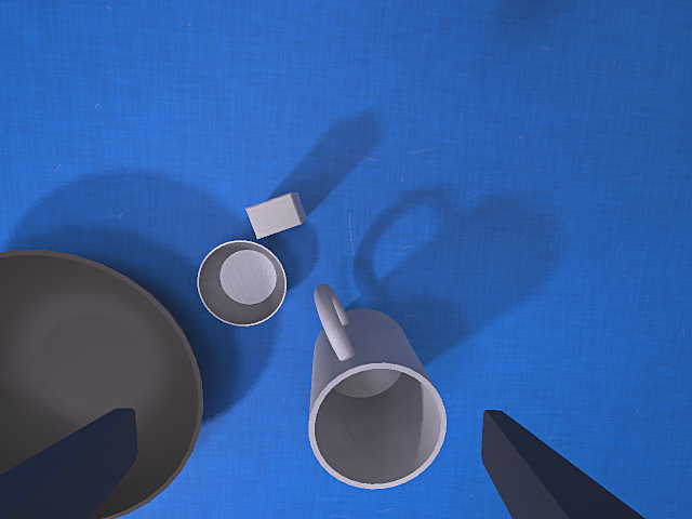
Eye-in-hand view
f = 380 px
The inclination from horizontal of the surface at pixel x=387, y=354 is 90 degrees.
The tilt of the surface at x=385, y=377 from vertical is 90 degrees.
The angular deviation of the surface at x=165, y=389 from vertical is 58 degrees.
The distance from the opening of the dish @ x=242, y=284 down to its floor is 2 cm.
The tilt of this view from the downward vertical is 10 degrees.
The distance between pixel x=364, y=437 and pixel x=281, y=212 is 15 cm.
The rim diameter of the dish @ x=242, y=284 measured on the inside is 6 cm.
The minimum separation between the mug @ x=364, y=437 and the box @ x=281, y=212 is 4 cm.
